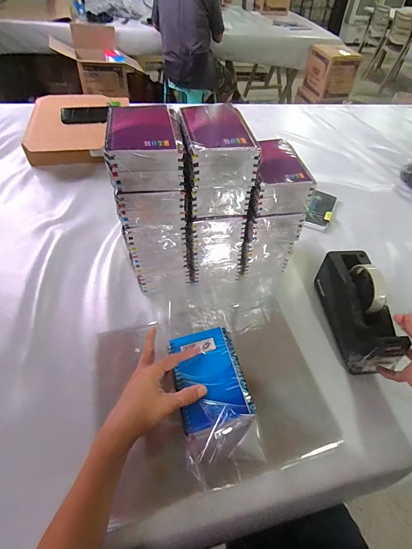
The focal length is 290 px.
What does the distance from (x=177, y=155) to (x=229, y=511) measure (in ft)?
1.436

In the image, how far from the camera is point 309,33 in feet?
6.421

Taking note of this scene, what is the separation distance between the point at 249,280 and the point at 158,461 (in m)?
0.341

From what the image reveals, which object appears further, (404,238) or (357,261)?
(404,238)

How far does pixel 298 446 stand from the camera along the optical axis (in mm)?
391

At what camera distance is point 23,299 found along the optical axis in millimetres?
533

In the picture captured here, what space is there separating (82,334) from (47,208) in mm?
374

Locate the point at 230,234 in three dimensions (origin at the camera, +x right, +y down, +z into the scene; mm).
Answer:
(44, -68, 481)

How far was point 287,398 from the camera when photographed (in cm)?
43.8

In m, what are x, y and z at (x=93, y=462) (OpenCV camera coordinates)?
(-0.117, 0.198, 0.316)

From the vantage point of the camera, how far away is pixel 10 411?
0.429m

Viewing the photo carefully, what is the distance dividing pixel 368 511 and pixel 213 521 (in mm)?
927

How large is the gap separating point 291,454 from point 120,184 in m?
0.425

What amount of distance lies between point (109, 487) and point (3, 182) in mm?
743

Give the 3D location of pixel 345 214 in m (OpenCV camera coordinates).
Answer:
(0.365, -0.158, 0.714)

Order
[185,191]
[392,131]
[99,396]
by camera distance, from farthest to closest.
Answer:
[392,131]
[99,396]
[185,191]

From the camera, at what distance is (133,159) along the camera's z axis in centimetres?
35.7

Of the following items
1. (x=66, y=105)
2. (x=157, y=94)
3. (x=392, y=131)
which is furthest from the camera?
(x=157, y=94)

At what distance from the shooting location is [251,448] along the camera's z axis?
381 mm

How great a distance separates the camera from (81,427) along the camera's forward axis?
1.375 ft

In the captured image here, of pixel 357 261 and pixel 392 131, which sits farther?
pixel 392 131

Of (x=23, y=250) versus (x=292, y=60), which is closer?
(x=23, y=250)

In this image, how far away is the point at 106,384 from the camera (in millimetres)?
449
